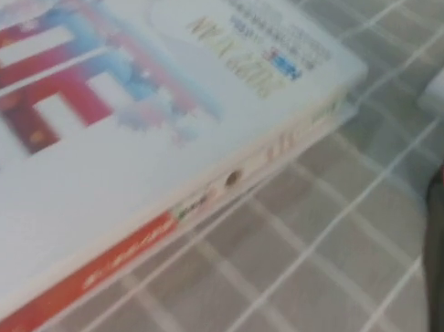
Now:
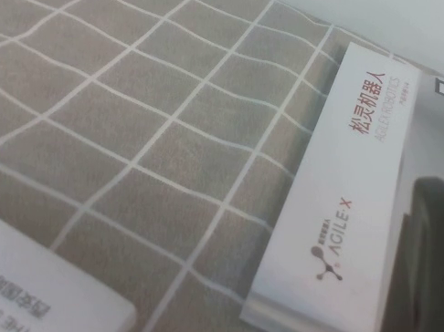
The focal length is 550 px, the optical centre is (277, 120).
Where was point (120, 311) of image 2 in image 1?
[360, 67]
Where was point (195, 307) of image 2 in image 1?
[392, 91]
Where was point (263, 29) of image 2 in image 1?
out of view
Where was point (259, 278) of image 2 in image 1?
[430, 86]
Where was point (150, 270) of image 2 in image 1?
[372, 70]
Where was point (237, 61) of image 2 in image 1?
out of view
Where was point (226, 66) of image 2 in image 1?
out of view
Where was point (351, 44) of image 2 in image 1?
out of view
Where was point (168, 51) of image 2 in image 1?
out of view
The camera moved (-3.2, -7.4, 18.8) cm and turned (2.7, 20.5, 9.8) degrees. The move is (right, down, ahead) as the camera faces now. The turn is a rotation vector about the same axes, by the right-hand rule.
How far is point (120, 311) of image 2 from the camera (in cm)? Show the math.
In image 1: (360, 67)
Lens distortion: small
Corrected for the turn = (360, 67) rotated by (-2.7, -20.5, -9.8) degrees = (154, 96)
Parallax in y = 96 - 311 = -215 px
Pixels from centre = 96 - 120 = -24 px
Depth = (focal length * move down - pixels from centre * move ahead) / parallax = (550 * (-7.4) - (-24) * 18.8) / (-215) = (-4070 - (-451.2)) / (-215) = -3618.8 / (-215) = 16.8 cm
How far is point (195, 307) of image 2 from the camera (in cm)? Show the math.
In image 1: (392, 91)
Lens distortion: small
Corrected for the turn = (392, 91) rotated by (-2.7, -20.5, -9.8) degrees = (189, 115)
Parallax in y = 115 - 307 = -192 px
Pixels from centre = 115 - 120 = -5 px
Depth = (focal length * move down - pixels from centre * move ahead) / parallax = (550 * (-7.4) - (-5) * 18.8) / (-192) = (-4070 - (-94)) / (-192) = -3976 / (-192) = 20.7 cm
